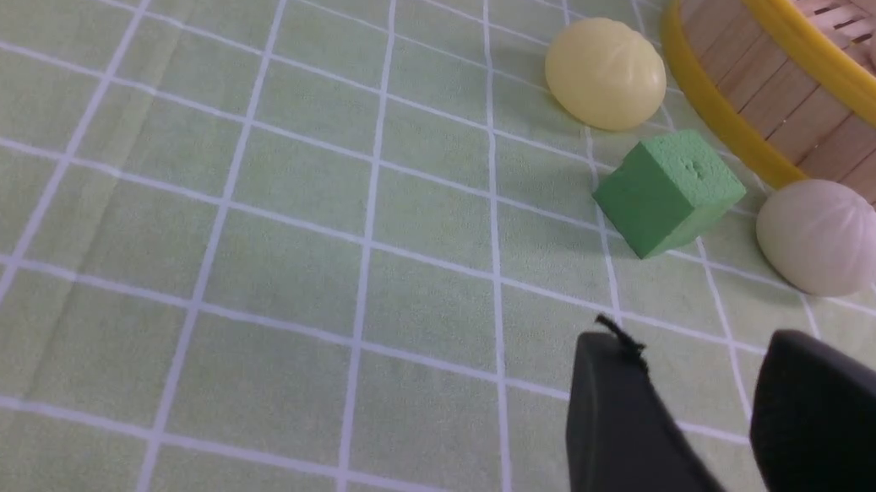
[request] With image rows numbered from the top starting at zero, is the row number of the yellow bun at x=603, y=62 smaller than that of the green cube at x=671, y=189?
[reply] Yes.
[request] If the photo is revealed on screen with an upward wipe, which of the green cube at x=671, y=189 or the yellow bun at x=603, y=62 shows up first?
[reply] The green cube.
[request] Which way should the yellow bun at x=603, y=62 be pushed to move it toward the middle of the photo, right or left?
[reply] Left.
